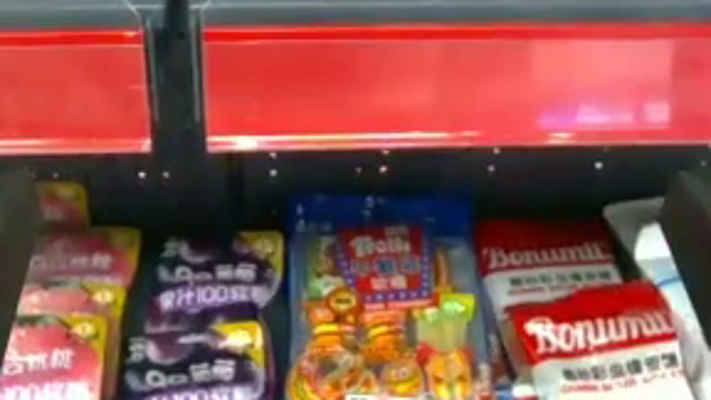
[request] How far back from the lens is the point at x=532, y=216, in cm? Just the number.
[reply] 77.3
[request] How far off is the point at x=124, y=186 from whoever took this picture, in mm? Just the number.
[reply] 702
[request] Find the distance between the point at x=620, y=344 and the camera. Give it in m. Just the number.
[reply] 0.627
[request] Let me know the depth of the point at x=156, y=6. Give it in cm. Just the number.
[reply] 26.1
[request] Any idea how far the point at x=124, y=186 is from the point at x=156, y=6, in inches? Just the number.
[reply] 18.3
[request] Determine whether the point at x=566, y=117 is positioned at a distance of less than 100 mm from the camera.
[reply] no
